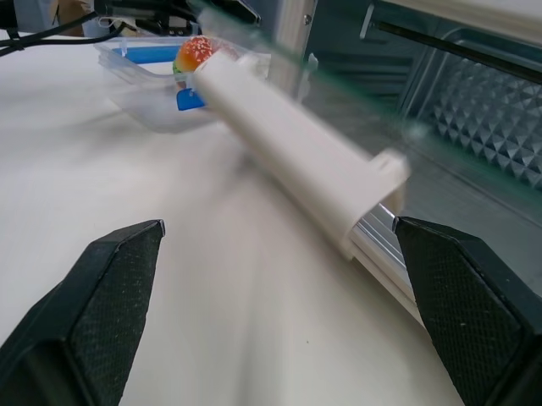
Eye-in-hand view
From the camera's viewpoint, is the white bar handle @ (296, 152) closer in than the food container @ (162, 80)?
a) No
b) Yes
b
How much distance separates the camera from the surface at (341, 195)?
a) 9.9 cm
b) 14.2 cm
b
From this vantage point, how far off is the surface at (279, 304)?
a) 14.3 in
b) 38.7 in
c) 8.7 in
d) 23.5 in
c
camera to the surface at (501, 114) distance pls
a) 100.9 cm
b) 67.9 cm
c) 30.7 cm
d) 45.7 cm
c
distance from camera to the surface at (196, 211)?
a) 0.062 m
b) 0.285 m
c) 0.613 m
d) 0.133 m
b
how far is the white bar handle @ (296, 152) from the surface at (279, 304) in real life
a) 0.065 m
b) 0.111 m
b
